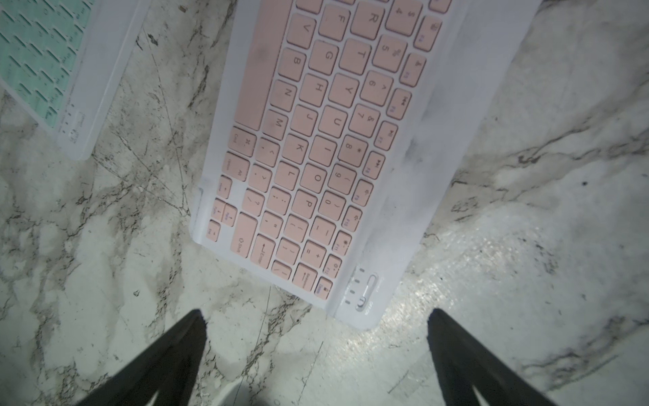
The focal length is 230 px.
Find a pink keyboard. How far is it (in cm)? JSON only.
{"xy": [339, 57], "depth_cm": 13.6}
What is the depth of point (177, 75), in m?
0.16
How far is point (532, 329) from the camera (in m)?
0.13
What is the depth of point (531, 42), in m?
0.11
